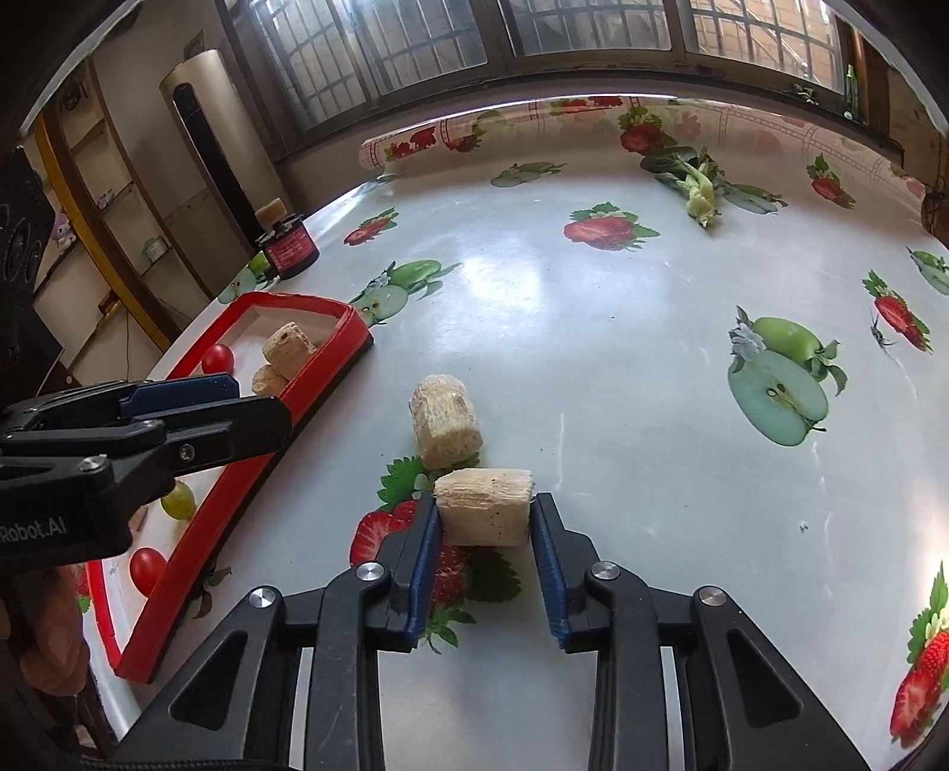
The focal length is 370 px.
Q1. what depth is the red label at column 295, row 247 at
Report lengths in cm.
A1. 33.7

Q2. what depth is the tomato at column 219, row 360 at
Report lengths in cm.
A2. 24.2

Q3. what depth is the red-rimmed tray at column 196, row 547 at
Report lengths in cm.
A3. 13.8

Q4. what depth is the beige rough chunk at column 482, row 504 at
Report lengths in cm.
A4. 10.4

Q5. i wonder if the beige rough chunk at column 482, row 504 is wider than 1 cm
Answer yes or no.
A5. Yes

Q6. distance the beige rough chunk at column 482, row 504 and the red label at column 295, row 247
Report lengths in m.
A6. 0.375

